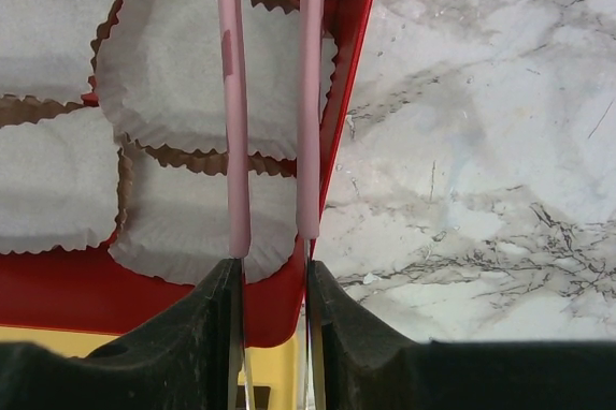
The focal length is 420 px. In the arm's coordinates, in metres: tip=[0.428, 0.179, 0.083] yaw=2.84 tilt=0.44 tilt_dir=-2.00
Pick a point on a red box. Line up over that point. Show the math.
Red box: pixel (77, 291)
Spot straight below the gripper: (271, 207)
Gap right in the image ≈ -0.083 m
Gap up in the image ≈ -0.023 m
Image right, in the arm's axes = (cos(yaw), sin(yaw)) = (cos(2.84), sin(2.84)) = (-0.955, 0.297)
Image up, in the arm's axes = (-sin(yaw), cos(yaw)) = (-0.297, -0.955)
Move = gap right · image right + gap up · image up = -0.083 · (-0.955, 0.297) + (-0.023) · (-0.297, -0.955) = (0.086, -0.003) m
New position = tip + move = (0.428, 0.179) + (0.086, -0.003) = (0.514, 0.176) m
Distance to move = √(0.086² + (-0.003)²) = 0.086 m
Lined up already (within 0.02 m)? 0.086 ≥ 0.02, so no
